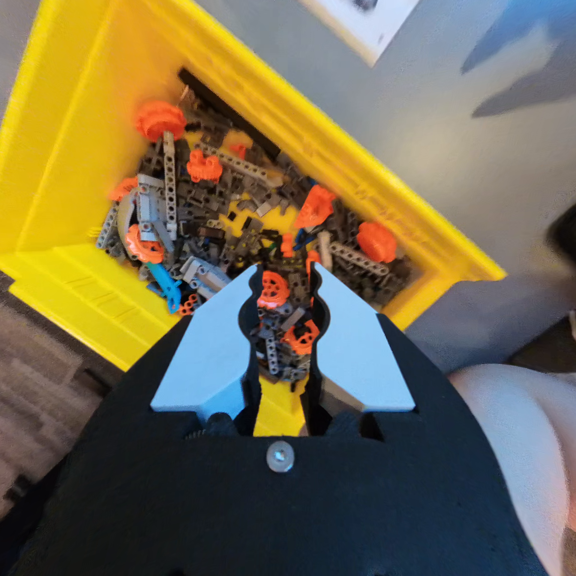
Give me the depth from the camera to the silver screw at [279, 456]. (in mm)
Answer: That's 52 mm.
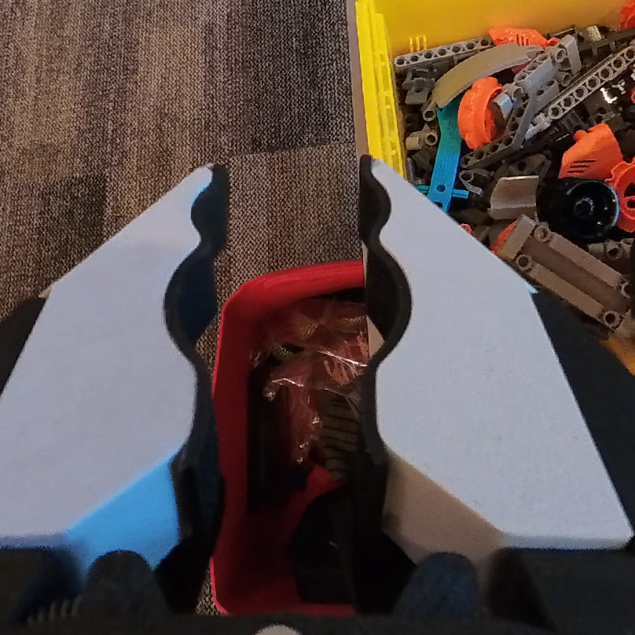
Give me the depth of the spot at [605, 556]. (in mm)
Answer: That's 67 mm.
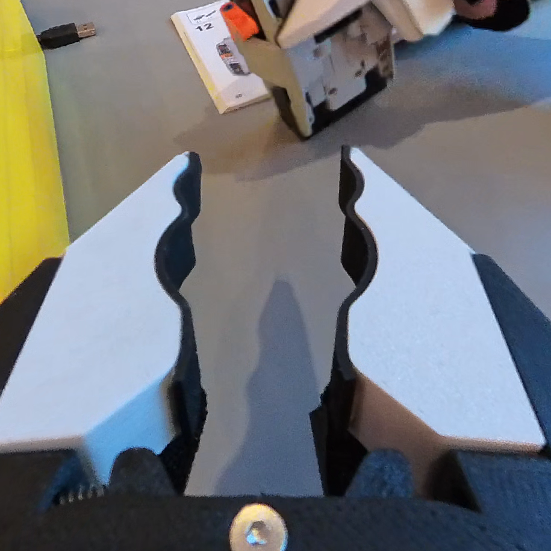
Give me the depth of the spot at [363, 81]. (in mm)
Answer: That's 233 mm.
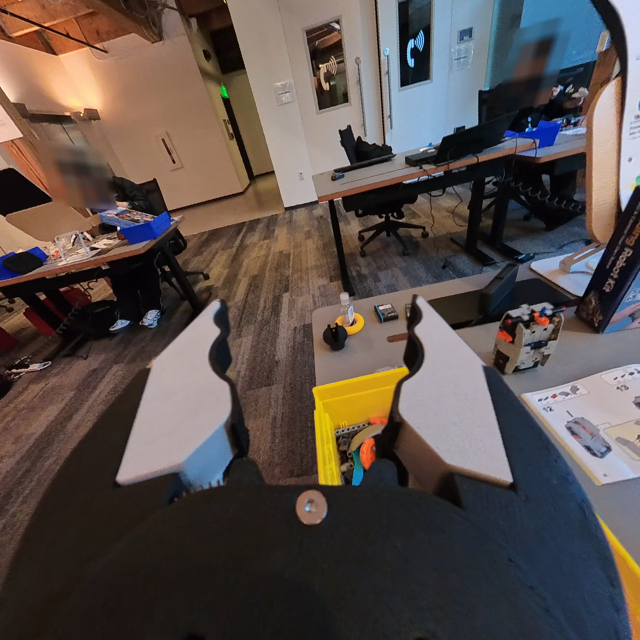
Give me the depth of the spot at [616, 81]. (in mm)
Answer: That's 376 mm.
